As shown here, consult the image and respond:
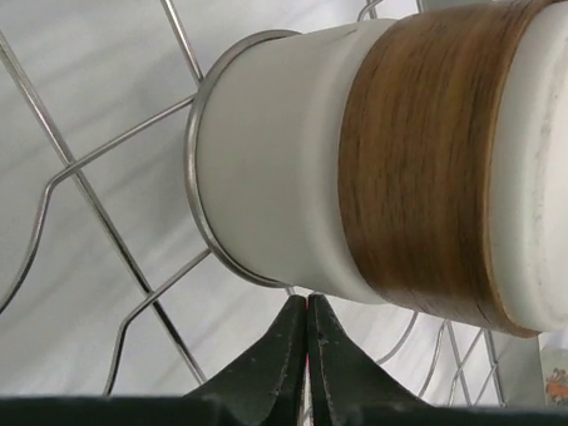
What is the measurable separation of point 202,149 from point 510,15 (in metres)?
0.090

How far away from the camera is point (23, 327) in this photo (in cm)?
15.0

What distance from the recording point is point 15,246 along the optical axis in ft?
0.485

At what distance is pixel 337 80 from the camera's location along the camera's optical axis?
0.387 ft

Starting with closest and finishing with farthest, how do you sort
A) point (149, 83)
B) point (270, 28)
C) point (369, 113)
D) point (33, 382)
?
point (369, 113)
point (33, 382)
point (149, 83)
point (270, 28)

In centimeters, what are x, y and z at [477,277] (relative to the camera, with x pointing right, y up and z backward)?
(3.8, -1.3, -9.3)

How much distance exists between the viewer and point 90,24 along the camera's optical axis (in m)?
0.159

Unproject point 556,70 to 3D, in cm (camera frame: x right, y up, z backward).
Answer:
(4.9, 2.6, -8.5)

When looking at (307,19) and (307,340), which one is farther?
(307,19)

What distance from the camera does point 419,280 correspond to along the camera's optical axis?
0.105 meters

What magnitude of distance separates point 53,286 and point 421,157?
120 mm

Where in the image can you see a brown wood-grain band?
(419, 154)

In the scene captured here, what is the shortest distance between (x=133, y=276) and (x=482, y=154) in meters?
0.127

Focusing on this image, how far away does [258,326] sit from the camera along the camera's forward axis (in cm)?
21.7

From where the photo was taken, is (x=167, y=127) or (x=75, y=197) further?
(x=167, y=127)

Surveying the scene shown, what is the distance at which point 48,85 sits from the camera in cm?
15.1

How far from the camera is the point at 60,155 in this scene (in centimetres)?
15.5

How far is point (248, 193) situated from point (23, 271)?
0.073m
